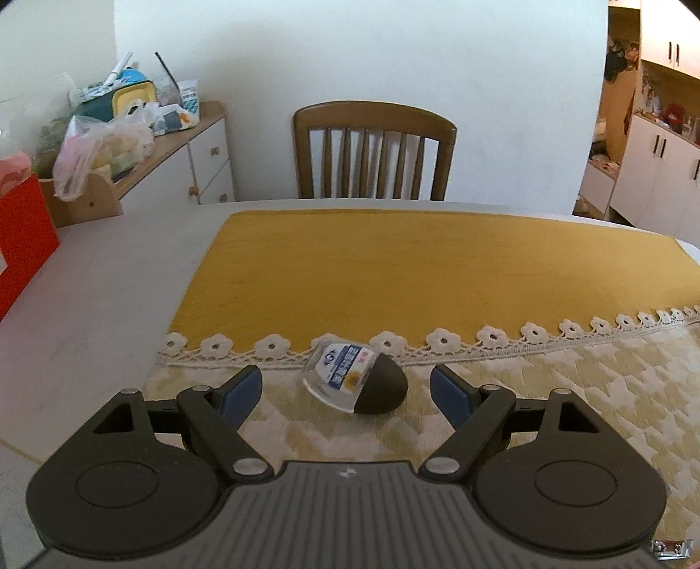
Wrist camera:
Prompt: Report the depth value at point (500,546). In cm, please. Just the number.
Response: 3.5

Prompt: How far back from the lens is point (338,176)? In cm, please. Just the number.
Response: 94.5

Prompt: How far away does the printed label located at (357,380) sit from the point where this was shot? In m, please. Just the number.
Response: 0.156

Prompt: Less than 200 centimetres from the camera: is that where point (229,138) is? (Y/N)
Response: Y

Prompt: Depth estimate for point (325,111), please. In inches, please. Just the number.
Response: 31.3

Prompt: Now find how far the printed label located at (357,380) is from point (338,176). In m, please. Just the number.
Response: 0.881

